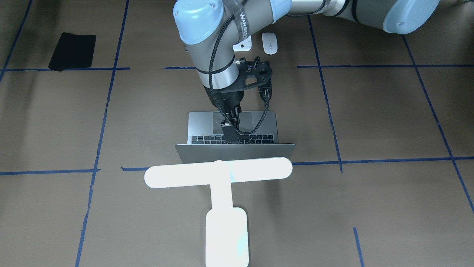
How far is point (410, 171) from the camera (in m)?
0.856
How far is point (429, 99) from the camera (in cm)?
98.0
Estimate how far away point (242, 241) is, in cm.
72.2
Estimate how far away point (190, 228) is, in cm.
75.4
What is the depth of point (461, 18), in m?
1.186
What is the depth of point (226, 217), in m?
0.439
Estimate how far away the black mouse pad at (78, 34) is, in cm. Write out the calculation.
Edge pixels: (62, 32), (95, 35)
Physical size: about 12.5 cm
Size in pixels = sqrt((95 - 62)^2 + (35 - 32)^2) = 33 px
Focal length: about 260 px
Distance = focal length * physical size / size in pixels = 260 * 12.5 / 33 = 98.5 cm
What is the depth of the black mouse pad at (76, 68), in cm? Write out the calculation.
Edge pixels: (60, 71), (91, 66)
Physical size: about 11.4 cm
Size in pixels = sqrt((91 - 60)^2 + (71 - 66)^2) = 31 px
Distance = focal length * physical size / size in pixels = 260 * 11.4 / 31 = 95.6 cm
